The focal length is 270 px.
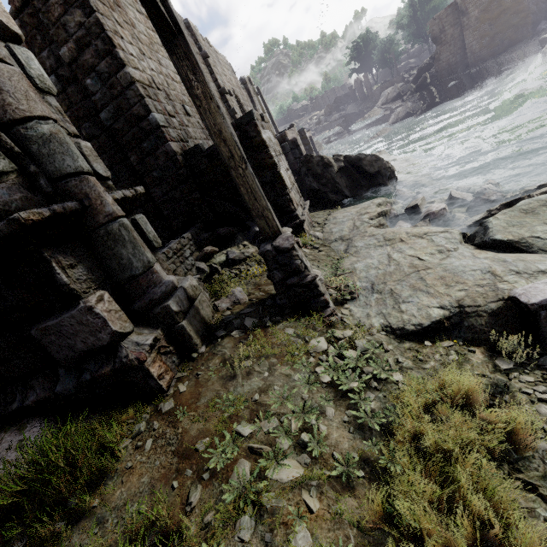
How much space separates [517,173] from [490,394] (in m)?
10.1

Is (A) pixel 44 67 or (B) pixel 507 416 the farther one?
(A) pixel 44 67

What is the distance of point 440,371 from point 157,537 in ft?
9.19

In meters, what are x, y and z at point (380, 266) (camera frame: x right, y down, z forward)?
(2.04, -0.14, 5.21)

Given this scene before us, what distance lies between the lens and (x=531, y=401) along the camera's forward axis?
8.37ft

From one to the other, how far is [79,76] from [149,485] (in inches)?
344

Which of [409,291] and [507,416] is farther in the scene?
[409,291]

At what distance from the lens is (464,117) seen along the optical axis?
2198cm

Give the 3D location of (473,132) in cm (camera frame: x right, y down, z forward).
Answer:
(1266, -894, 1728)

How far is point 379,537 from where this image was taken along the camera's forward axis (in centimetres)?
182

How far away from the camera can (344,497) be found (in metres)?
2.05

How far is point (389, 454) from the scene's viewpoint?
2.34 metres

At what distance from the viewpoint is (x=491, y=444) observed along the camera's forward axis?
212cm

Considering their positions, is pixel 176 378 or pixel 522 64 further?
pixel 522 64

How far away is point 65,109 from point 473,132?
2134 centimetres

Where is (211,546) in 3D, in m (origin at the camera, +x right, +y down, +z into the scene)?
(-0.44, 1.93, 1.94)

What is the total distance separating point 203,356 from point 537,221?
19.2ft

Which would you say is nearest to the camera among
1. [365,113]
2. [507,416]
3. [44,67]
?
[507,416]

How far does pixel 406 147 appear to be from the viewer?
2088cm

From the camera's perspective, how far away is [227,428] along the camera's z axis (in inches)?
106

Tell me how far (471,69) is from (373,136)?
12693 millimetres

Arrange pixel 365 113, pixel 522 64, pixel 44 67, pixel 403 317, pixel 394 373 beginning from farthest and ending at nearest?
pixel 365 113
pixel 522 64
pixel 44 67
pixel 403 317
pixel 394 373

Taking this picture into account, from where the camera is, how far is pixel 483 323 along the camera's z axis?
3312 mm
